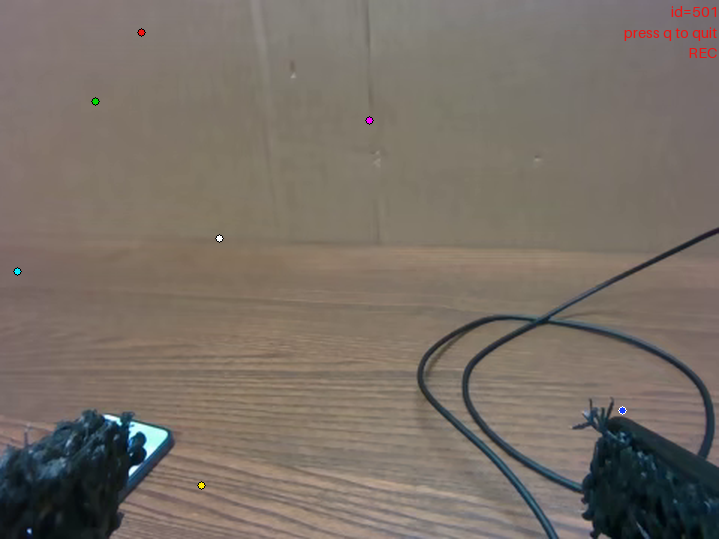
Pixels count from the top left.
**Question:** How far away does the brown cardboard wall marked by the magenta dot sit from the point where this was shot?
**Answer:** 0.595 metres

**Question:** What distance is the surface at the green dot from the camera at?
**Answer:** 0.685 metres

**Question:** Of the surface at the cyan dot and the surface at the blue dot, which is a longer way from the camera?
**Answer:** the surface at the cyan dot

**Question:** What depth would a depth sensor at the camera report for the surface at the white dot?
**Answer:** 0.727 metres

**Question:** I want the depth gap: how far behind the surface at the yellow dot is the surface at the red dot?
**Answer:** 0.304 metres

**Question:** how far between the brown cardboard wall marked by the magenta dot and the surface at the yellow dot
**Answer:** 0.442 metres

